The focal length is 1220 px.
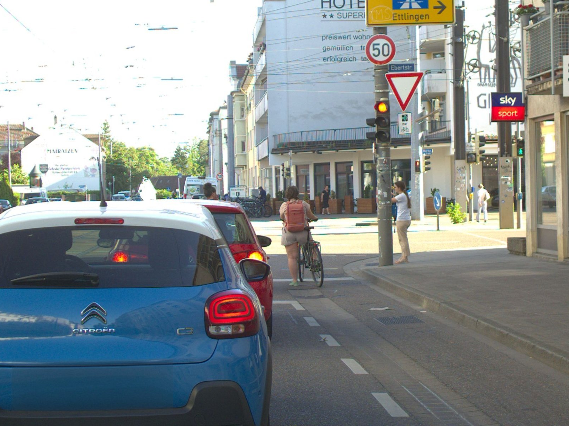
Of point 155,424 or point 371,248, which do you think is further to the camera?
point 371,248

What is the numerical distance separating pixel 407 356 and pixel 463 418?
3184 mm

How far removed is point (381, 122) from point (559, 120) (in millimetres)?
52050

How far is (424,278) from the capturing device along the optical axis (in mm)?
19420

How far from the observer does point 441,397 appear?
942 cm

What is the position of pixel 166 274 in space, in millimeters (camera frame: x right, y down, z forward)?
(-549, 284, 5651)

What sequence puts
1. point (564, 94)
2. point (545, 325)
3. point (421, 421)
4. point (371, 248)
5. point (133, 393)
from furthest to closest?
point (371, 248), point (564, 94), point (545, 325), point (421, 421), point (133, 393)

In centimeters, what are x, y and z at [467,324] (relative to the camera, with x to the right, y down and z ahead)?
(209, 127, 1393)

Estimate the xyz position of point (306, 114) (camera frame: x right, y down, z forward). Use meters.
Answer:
(1.34, -5.94, 73.87)

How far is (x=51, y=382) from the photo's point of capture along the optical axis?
5505mm

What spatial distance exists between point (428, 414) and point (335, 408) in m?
0.66

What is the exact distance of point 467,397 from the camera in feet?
30.5

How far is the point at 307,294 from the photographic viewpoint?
19.3m

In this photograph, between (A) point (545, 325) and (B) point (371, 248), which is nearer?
(A) point (545, 325)

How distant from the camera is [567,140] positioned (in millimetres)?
21276

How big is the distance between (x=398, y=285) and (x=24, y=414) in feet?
45.1

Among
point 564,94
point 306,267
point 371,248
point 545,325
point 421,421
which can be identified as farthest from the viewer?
point 371,248

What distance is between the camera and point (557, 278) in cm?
1769

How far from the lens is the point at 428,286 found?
58.7 ft

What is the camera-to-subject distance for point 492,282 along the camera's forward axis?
17.8 m

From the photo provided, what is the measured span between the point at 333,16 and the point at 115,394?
69.6 m

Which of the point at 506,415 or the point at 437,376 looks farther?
the point at 437,376

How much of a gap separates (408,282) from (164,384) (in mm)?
13603
